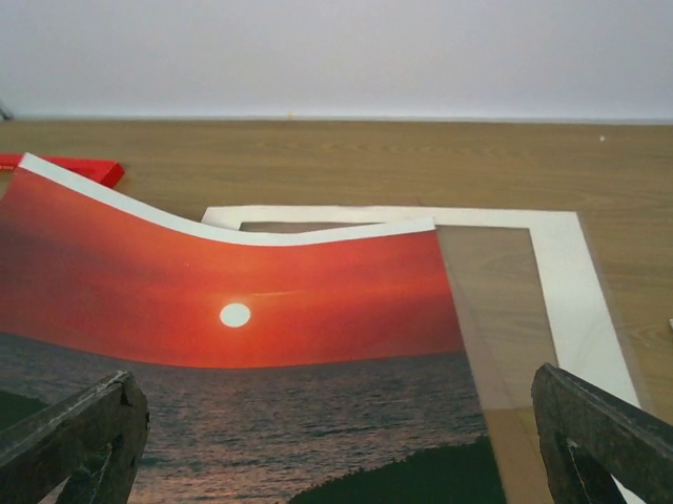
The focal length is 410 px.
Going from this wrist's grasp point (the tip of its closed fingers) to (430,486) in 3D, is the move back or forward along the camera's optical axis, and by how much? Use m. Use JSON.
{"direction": "forward", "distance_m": 0.181}

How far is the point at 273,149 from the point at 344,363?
321mm

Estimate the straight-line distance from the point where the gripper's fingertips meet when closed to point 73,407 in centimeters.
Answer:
5.5

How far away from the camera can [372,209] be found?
0.451 meters

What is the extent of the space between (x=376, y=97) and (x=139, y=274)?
1.220 ft

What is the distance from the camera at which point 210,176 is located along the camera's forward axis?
1.723ft

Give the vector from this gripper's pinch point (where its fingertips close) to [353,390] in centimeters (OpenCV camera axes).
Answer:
(1.2, 7.5, 23.0)

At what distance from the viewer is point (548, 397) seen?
0.085 meters

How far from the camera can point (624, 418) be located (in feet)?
0.207

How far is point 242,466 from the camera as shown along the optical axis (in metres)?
0.299

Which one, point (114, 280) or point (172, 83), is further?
point (172, 83)

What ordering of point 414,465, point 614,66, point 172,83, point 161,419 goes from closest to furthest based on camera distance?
point 414,465
point 161,419
point 614,66
point 172,83

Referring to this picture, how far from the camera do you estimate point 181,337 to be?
375mm

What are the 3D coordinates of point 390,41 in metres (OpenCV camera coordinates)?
(0.063, -0.256, 0.493)

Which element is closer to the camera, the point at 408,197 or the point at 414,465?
the point at 414,465

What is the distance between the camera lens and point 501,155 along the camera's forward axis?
1.586 ft

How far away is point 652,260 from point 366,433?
0.300 meters

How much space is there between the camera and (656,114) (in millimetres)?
505

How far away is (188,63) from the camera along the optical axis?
56.4cm

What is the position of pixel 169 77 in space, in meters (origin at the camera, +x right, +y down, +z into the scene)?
(-0.241, -0.254, 0.585)

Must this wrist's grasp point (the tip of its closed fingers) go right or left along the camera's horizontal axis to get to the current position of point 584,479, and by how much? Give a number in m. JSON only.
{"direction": "right", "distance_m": 0.046}

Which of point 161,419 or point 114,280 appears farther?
point 114,280

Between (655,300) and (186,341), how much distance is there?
409mm

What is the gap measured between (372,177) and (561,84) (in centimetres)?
26.0

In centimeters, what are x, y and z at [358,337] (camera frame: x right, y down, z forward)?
(1.7, 7.2, 35.5)

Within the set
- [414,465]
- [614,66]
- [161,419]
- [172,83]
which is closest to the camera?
[414,465]

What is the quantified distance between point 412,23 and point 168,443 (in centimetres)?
49.4
